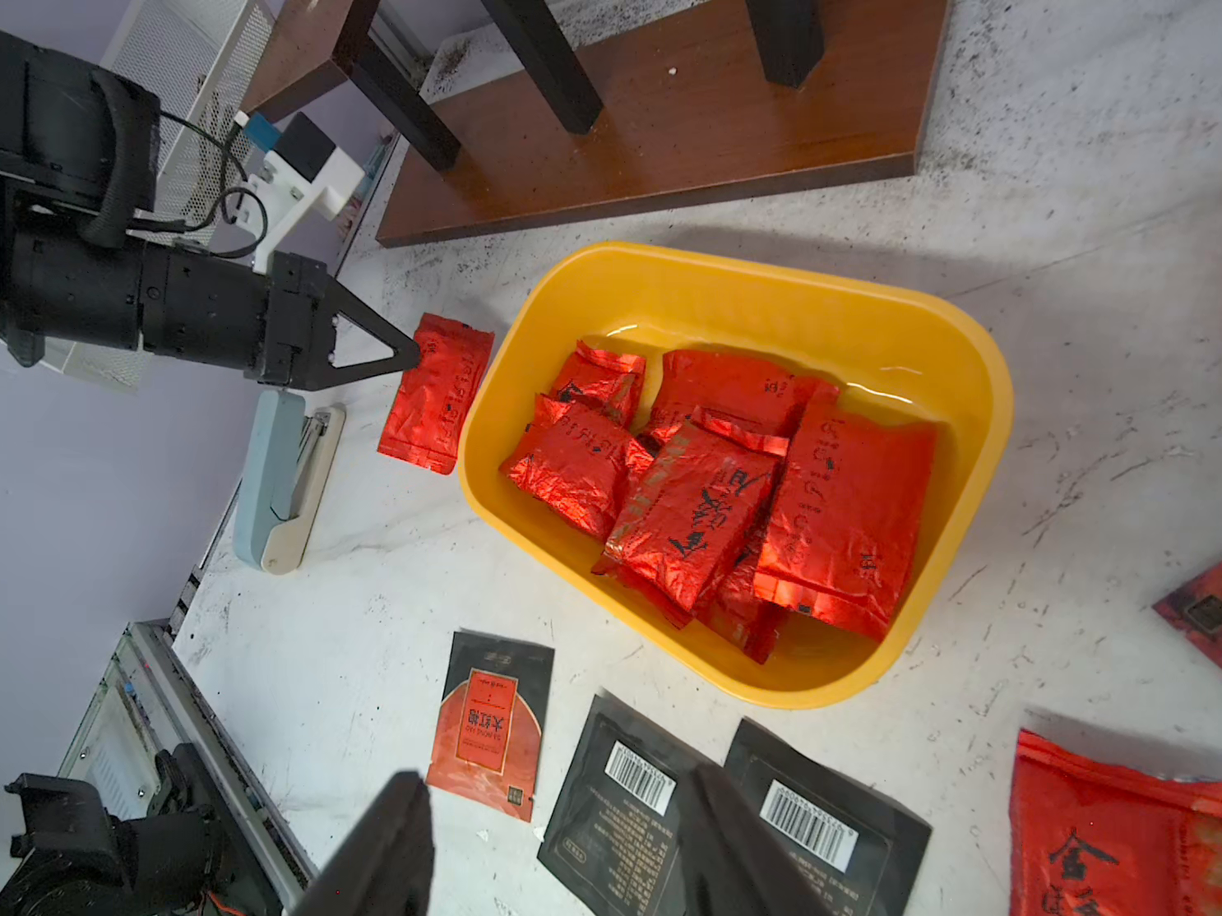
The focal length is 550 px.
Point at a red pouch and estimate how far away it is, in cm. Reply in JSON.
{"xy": [437, 392], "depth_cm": 38.6}
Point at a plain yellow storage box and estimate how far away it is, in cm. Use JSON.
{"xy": [914, 361], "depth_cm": 24.0}
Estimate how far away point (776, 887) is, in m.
0.07
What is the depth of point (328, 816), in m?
0.40
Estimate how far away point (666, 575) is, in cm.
25.1
